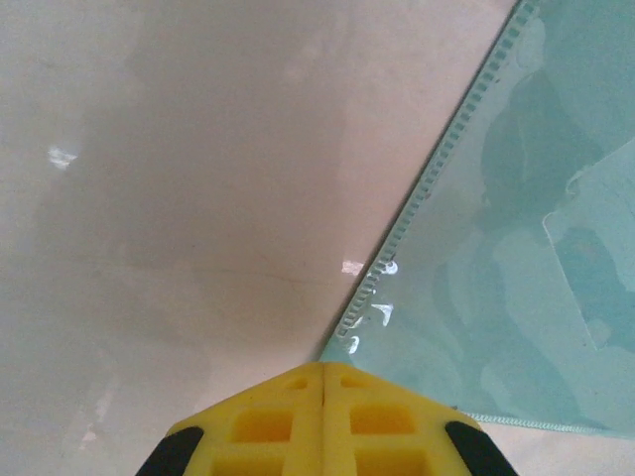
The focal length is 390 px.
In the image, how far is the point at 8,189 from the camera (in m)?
0.068

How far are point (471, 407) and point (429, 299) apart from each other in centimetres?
5.7

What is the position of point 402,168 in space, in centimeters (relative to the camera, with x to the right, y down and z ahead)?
(1.8, -1.4, 8.1)

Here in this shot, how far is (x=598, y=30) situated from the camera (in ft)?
0.242

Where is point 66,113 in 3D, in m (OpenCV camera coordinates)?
(-0.041, -0.020, 0.063)

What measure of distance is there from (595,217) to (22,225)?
12.9 cm

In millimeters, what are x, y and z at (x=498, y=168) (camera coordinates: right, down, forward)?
(40, -15, 86)

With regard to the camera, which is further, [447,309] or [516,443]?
[516,443]

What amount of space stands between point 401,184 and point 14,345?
91 mm

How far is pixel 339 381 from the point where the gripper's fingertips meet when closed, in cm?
1.4

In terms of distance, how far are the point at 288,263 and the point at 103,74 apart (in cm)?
5.0

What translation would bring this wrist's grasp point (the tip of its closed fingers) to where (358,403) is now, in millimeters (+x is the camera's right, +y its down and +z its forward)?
(6, -4, -22)

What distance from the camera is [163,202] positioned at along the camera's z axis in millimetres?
75

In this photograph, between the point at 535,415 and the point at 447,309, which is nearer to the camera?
the point at 447,309

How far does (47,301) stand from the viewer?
81 mm

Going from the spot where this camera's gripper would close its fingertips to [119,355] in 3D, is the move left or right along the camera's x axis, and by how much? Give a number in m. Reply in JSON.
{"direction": "left", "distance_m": 0.049}

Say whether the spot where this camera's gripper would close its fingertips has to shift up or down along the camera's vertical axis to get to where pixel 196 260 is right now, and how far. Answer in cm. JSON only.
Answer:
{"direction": "up", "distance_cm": 3.0}

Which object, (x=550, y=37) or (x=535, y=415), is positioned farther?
(x=535, y=415)

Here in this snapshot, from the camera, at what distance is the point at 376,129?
0.076 meters

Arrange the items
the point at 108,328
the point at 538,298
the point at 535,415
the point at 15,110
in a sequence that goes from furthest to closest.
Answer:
1. the point at 535,415
2. the point at 538,298
3. the point at 108,328
4. the point at 15,110

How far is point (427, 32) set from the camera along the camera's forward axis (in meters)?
0.068

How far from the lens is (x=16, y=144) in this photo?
64 mm

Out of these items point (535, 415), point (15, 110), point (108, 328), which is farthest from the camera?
point (535, 415)

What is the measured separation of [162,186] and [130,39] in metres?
0.025

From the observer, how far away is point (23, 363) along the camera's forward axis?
8.8cm

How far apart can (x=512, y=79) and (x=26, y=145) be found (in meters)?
0.089

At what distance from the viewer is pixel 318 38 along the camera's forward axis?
0.065 metres
